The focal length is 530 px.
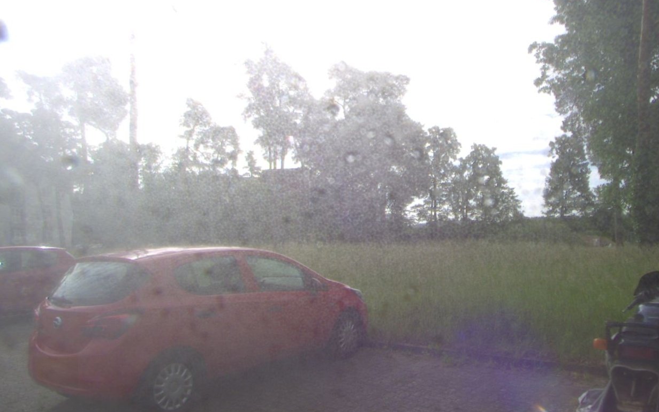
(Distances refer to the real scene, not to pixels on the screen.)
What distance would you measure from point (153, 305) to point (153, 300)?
56mm

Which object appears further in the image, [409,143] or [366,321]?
[409,143]

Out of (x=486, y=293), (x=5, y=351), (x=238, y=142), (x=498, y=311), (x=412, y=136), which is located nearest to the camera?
(x=498, y=311)

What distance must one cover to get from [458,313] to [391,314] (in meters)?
1.02

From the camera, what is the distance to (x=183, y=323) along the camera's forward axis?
4850 millimetres

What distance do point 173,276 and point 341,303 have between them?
2.30 meters

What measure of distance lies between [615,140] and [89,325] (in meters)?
24.4

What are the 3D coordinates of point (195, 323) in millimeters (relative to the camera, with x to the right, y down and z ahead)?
(-1212, 1043, 4943)

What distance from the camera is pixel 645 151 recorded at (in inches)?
826

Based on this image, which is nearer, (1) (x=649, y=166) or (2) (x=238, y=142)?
(1) (x=649, y=166)

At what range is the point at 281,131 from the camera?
164 feet

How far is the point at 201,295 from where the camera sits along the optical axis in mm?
5949

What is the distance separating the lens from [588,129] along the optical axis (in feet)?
145

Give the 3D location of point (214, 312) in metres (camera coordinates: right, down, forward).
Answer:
(-1.08, 0.98, 5.12)

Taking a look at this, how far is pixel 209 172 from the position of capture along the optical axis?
78418 mm

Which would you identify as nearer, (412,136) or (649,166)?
(649,166)

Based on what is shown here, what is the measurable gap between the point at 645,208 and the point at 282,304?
2101 cm

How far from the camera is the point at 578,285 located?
6.41m

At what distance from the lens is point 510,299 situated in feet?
25.3

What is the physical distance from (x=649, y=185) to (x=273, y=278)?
20.5 metres

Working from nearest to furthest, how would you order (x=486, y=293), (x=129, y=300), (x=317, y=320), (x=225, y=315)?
(x=129, y=300), (x=225, y=315), (x=317, y=320), (x=486, y=293)

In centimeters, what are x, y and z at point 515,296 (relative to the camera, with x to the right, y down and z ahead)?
(257, 119, 695)

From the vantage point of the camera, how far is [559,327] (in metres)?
6.13
